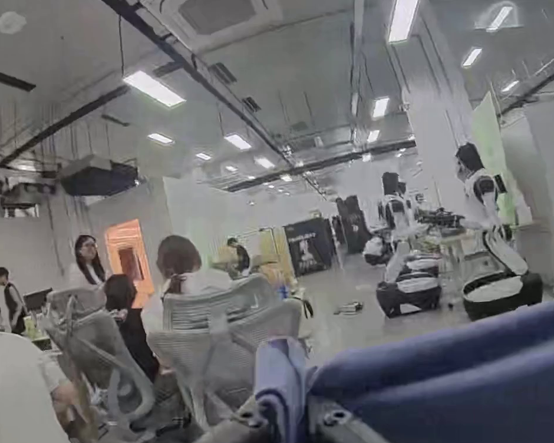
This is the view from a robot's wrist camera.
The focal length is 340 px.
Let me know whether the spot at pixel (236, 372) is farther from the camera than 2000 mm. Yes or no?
No
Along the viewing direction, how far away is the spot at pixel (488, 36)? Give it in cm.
The depth is 511.3 cm.
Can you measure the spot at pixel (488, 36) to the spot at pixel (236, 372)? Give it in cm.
Straight line: 722.1 cm.
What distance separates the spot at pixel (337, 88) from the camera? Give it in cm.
The camera is 716.0 cm from the spot at pixel (337, 88).
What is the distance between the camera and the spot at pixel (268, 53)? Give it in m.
I'd say 5.942 m.
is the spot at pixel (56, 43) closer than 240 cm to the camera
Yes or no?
No
